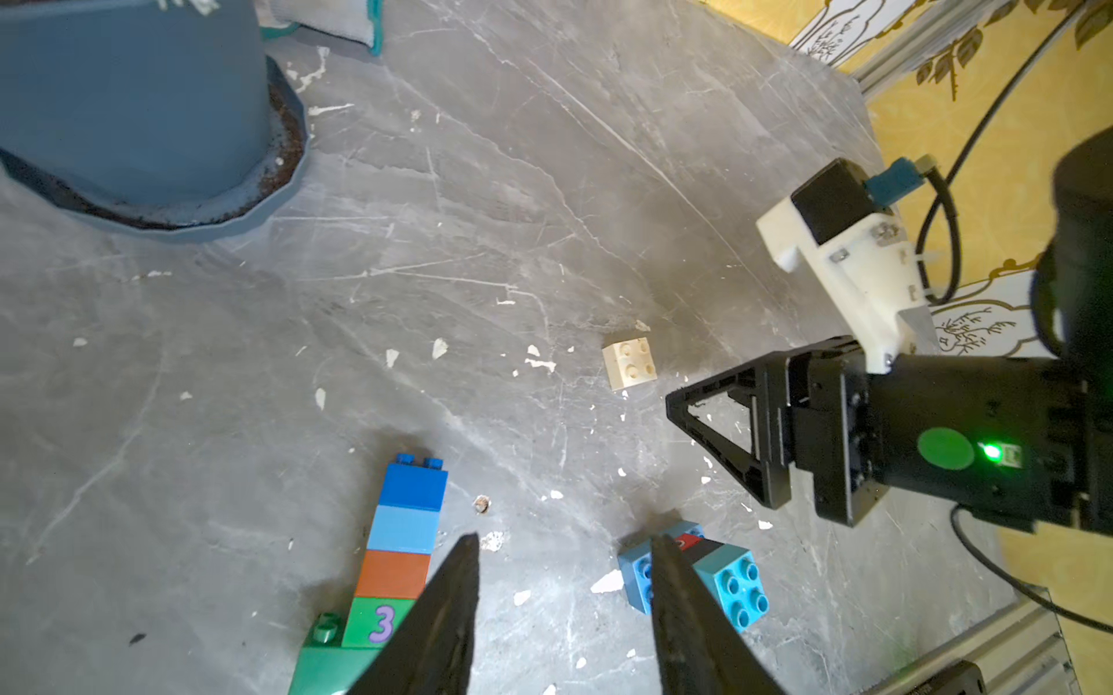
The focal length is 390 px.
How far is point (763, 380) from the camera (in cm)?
16.8
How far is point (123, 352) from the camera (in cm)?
19.2
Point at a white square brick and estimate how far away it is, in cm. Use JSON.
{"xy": [630, 362], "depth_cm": 29.0}
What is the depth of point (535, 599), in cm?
24.1
